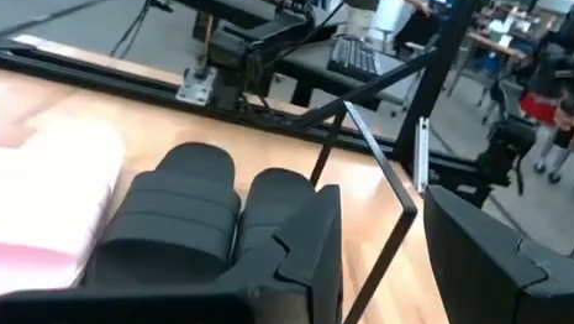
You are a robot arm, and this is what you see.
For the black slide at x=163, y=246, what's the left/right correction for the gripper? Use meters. left by 0.141
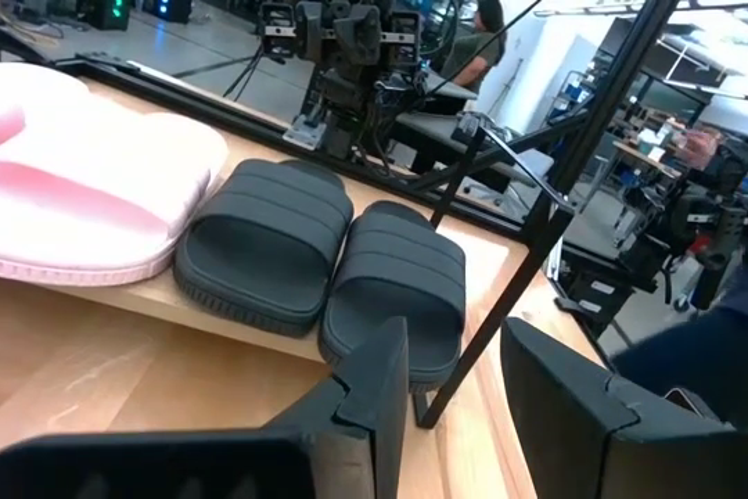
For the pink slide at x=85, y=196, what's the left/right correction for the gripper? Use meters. left by 0.192
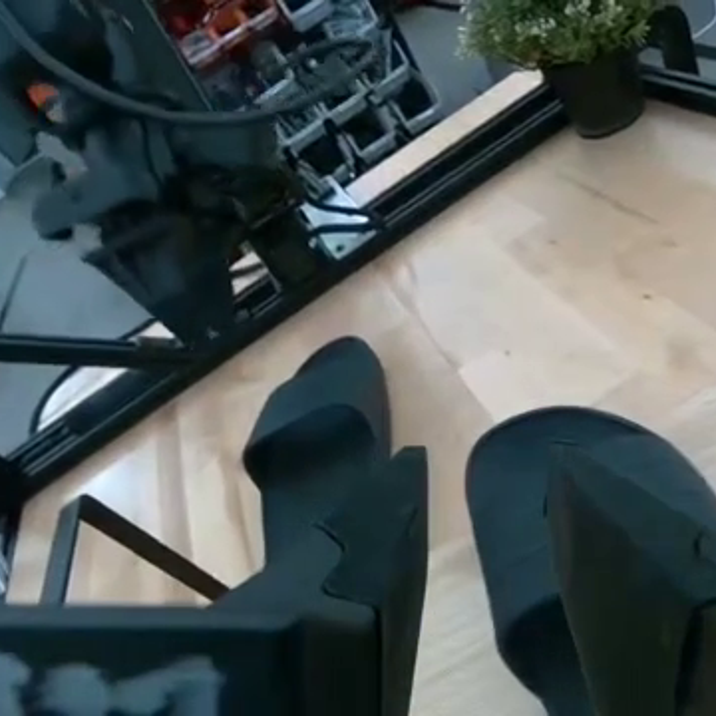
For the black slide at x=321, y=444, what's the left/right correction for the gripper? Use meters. left by 0.079
